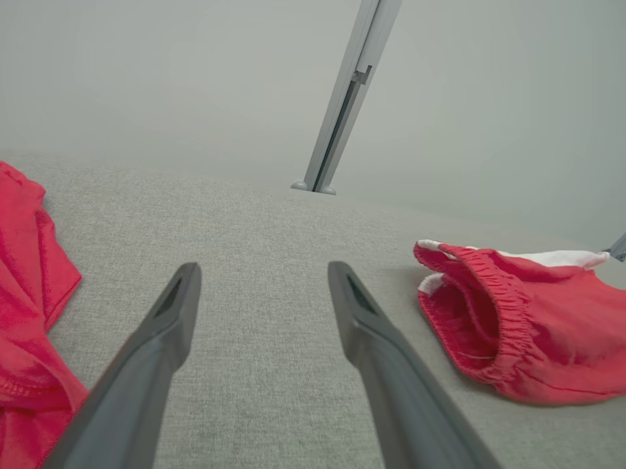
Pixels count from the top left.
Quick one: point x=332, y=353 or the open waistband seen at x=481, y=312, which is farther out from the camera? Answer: open waistband seen at x=481, y=312
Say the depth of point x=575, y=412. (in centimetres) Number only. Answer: 22.4
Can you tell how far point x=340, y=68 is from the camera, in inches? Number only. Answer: 25.1
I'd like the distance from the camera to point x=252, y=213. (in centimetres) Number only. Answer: 31.6
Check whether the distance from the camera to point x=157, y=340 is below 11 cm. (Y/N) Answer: Y
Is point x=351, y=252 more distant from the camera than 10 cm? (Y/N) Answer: Y
